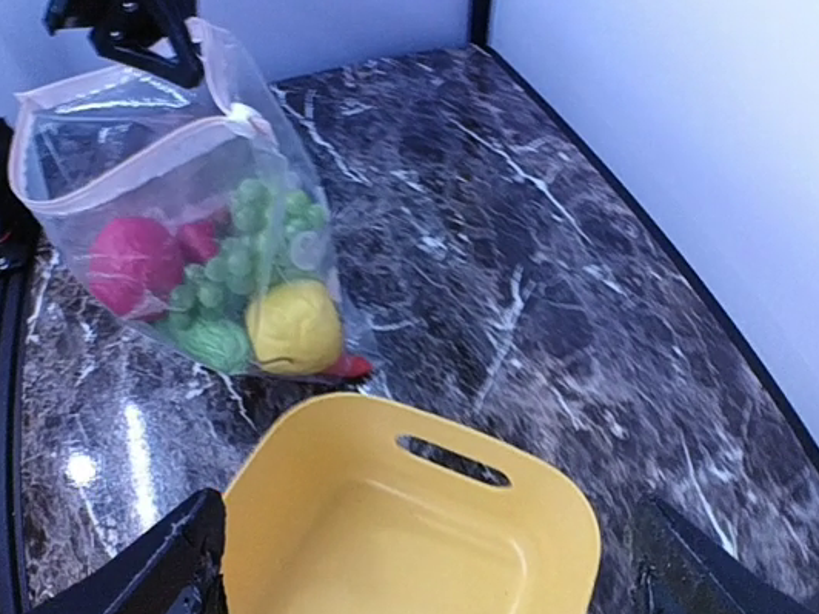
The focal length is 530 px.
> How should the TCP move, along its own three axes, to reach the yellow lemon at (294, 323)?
It's 0.089 metres to the left, 0.099 metres down and 0.229 metres forward.
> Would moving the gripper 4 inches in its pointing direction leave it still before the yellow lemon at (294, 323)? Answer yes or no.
yes
